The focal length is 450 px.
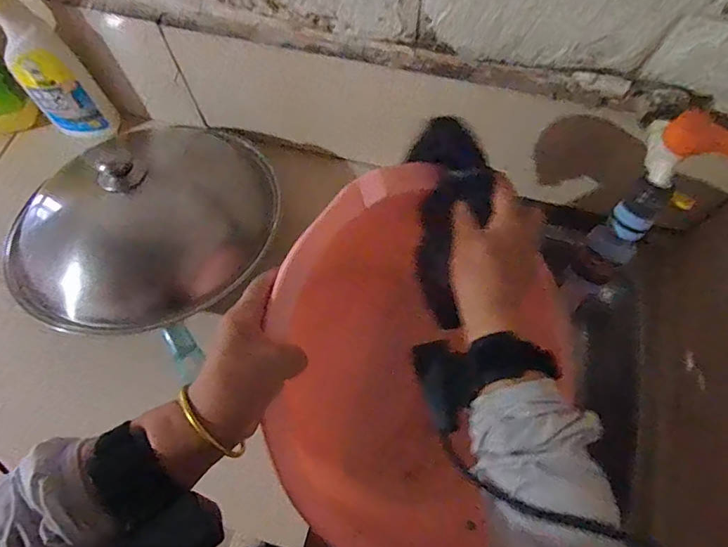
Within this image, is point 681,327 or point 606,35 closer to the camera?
point 606,35

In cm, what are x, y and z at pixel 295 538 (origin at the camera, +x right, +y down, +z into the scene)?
(-7.3, 28.4, 47.4)

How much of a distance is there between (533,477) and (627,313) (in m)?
0.396

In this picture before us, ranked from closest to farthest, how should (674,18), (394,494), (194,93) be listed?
(674,18) < (394,494) < (194,93)

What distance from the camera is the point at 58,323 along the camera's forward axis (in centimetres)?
55.5

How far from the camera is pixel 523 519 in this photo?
27.8 cm

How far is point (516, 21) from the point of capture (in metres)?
0.381

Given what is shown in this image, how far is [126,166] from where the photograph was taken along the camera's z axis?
1.721ft

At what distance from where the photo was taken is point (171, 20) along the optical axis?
524 mm

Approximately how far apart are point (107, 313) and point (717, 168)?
0.766 m

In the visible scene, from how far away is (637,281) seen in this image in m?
0.591

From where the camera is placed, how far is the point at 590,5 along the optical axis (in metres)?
0.353

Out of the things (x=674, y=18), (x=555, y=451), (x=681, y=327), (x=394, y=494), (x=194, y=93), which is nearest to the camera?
(x=555, y=451)

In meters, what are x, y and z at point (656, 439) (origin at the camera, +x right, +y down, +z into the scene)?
(0.333, 0.190, 0.510)

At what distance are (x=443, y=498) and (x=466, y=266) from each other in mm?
275

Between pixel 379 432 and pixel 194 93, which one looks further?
pixel 194 93

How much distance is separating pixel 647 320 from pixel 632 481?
195 millimetres

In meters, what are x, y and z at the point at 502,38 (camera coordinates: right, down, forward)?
(0.120, -0.202, 0.399)

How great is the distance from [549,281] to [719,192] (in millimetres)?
236

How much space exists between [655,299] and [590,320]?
0.274ft

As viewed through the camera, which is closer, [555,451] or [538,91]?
[555,451]

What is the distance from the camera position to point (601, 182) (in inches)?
22.36

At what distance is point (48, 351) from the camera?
0.555 meters
